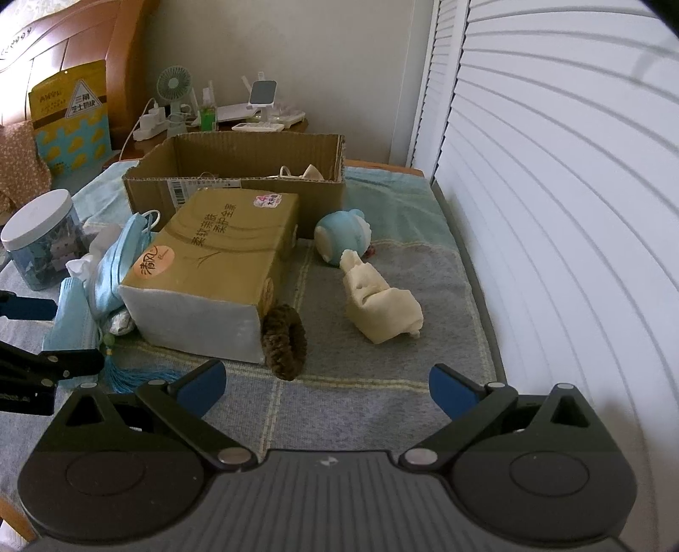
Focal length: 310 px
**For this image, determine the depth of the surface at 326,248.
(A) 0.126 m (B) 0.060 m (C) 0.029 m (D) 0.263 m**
(D) 0.263 m

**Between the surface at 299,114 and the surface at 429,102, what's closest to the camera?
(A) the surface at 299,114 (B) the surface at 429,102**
(B) the surface at 429,102

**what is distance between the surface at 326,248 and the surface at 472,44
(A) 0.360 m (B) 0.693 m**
(A) 0.360 m

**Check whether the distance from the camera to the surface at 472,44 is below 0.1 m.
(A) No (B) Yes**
(A) No

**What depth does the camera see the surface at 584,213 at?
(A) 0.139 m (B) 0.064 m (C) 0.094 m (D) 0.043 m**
(A) 0.139 m

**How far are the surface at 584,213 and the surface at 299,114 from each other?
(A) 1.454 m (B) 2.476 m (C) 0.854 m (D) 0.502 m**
(C) 0.854 m

